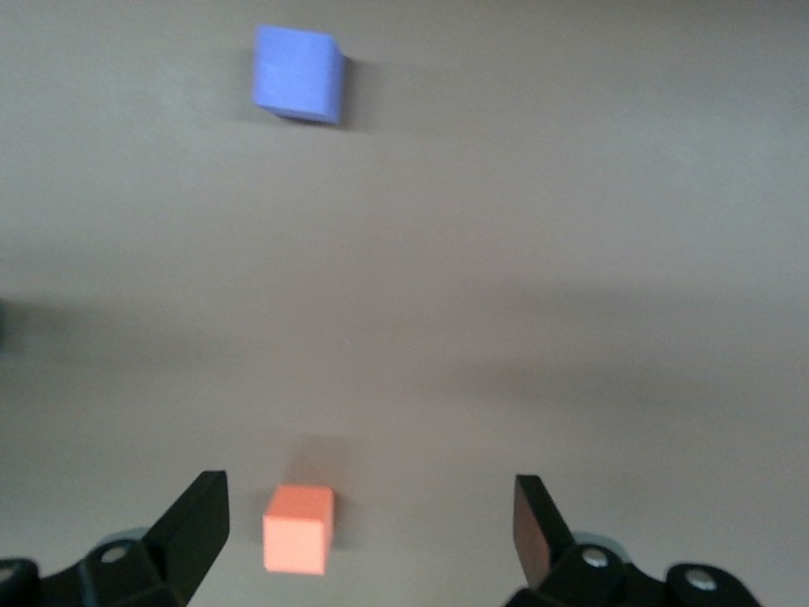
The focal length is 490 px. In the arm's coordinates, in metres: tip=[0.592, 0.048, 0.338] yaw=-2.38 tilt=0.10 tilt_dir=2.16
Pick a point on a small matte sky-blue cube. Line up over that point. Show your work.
Small matte sky-blue cube: pixel (298, 63)
Spot straight below the gripper: (399, 292)
Offset right in the picture ≈ -0.075 m
Offset up in the picture ≈ 0.199 m
Picture right, in the arm's axes = (cos(yaw), sin(yaw)) = (cos(-2.38), sin(-2.38)) = (-0.724, -0.690)
Picture up, in the arm's axes = (-sin(yaw), cos(yaw)) = (0.690, -0.724)
Move = offset right · picture right + offset up · picture up = -0.075 · (-0.724, -0.690) + 0.199 · (0.690, -0.724) = (0.192, -0.092) m
New position = tip + move = (0.592, 0.048) + (0.192, -0.092) = (0.784, -0.044) m
Length of the move = √(0.192² + (-0.092)²) = 0.213 m
Already lined up (within 0.02 m)? 0.213 ≥ 0.02, so no
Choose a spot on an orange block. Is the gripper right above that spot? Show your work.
Orange block: pixel (298, 515)
Spot straight below the gripper: (399, 292)
Offset right in the picture ≈ -0.108 m
Offset up in the picture ≈ -0.232 m
Picture right, in the arm's axes = (cos(yaw), sin(yaw)) = (cos(-2.38), sin(-2.38)) = (-0.724, -0.690)
Picture up, in the arm's axes = (-sin(yaw), cos(yaw)) = (0.690, -0.724)
Move = offset right · picture right + offset up · picture up = -0.108 · (-0.724, -0.690) + (-0.232) · (0.690, -0.724) = (-0.082, 0.242) m
New position = tip + move = (0.592, 0.048) + (-0.082, 0.242) = (0.510, 0.290) m
Length of the move = √((-0.082)² + 0.242²) = 0.256 m
Lined up (within 0.02 m)? 0.256 ≥ 0.02, so no
